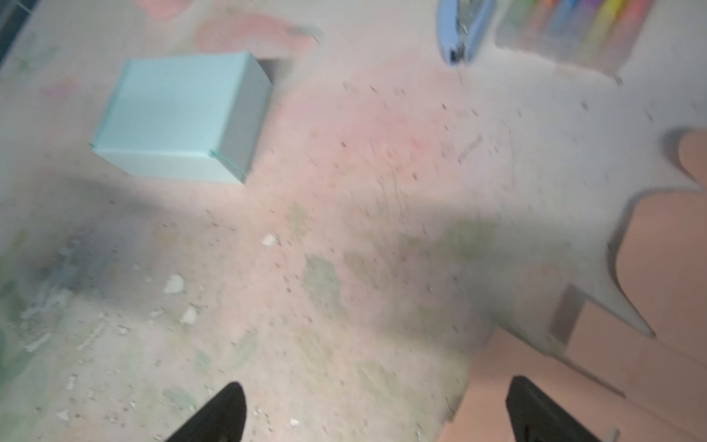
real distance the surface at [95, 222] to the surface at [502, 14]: 46.5 centimetres
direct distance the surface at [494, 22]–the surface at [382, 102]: 12.3 centimetres
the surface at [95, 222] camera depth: 32.4 centimetres
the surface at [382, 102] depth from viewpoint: 26.5 centimetres
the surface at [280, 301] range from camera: 23.2 centimetres
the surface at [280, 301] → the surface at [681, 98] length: 34.1 centimetres
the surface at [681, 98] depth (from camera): 19.0 centimetres
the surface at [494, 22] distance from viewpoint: 25.5 centimetres
